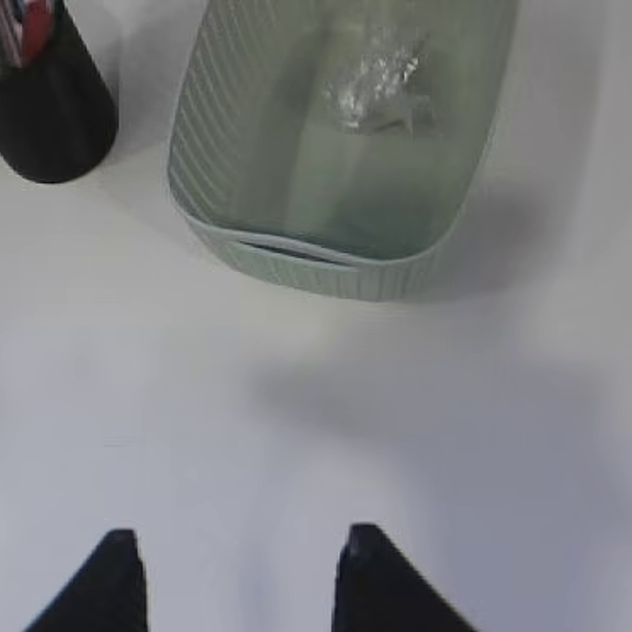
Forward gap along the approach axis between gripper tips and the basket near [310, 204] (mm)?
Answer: 389 mm
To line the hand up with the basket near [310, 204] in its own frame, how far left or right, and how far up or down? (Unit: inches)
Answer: 2.0 in right / 1.5 in down
